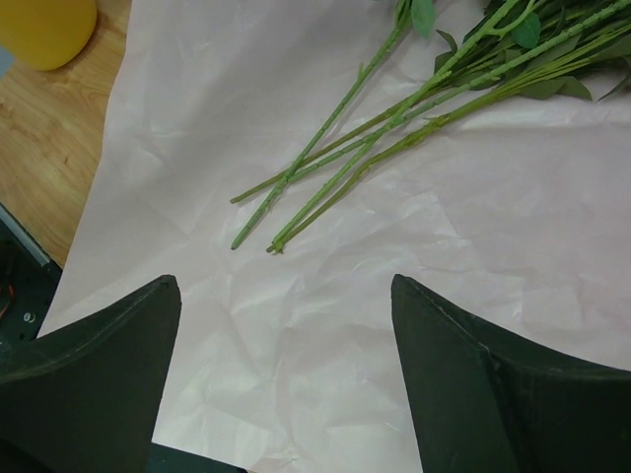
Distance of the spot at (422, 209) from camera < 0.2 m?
nope
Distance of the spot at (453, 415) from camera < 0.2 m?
yep
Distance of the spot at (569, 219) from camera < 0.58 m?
yep
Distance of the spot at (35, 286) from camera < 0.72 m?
yep
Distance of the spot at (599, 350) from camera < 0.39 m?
yep
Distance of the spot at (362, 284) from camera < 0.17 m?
nope
